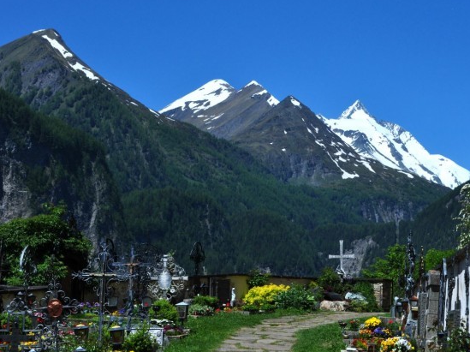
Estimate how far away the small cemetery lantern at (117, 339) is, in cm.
1473.4
